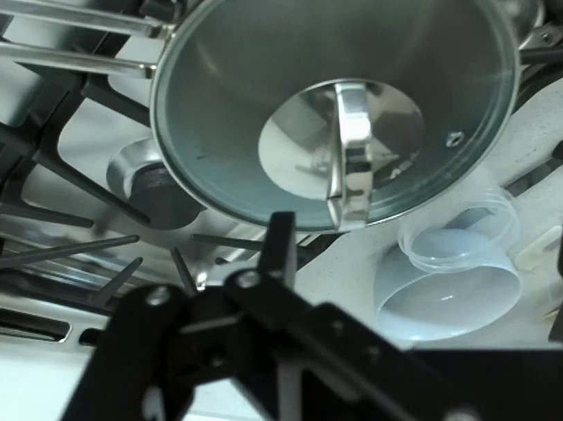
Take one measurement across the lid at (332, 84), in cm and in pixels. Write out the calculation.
Real size ≈ 17.1 cm
Edges: (151, 118), (515, 50)
Size in pixels = √((515 − 151)² + (118 − 50)²) = 370 px
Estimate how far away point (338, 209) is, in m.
0.234
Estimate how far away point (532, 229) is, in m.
0.626
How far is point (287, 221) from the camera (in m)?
0.149
